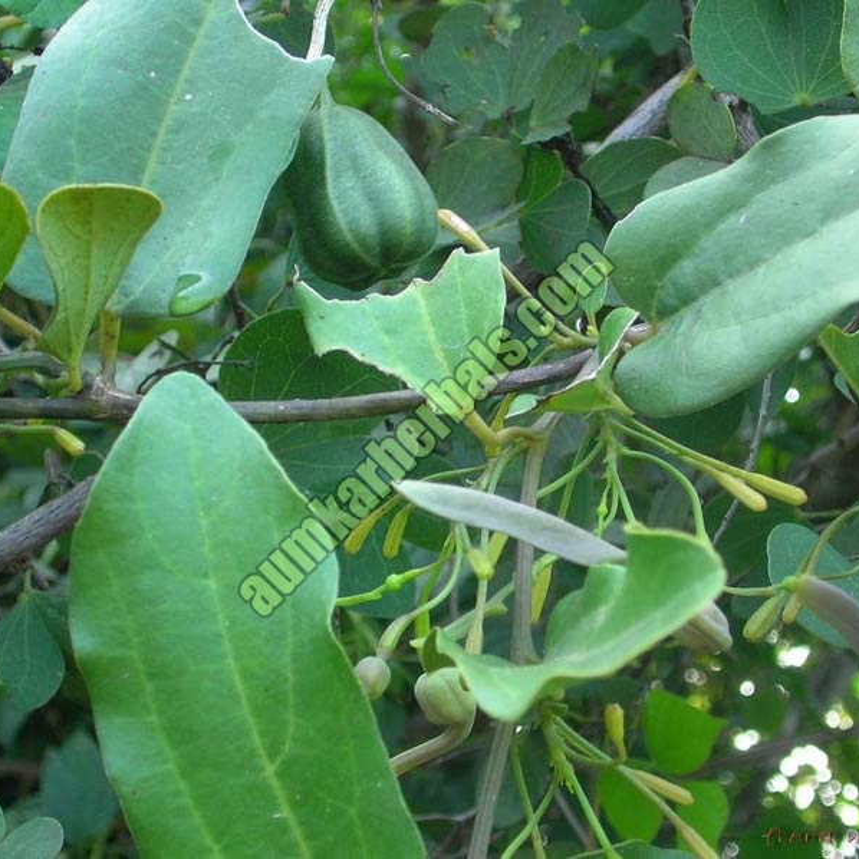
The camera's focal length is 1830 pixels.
How far are the green fruit capsule at x=356, y=198 and the point at x=127, y=151 from each other? I get 5.7 centimeters.
Could you check if the flower bud at x=843, y=615 is closer to the camera than 20 centimeters? (Y/N) N.
If I'm looking through this camera, how far away is the green fruit capsule? Approximately 35.9 centimeters.
Which is closer to the camera if you compare the point at x=236, y=737 and the brown branch at x=246, y=410? It looks like the point at x=236, y=737 is nearer.
how far the flower bud at x=843, y=615 from the brown branch at x=246, y=410 They're about 10.9 centimeters apart.
Estimate depth: the point at x=187, y=151. The camera is 31.9 centimeters from the point at x=187, y=151.
How far does the point at x=187, y=151 sit from the point at x=236, y=737? I'd say 10.4 centimeters.
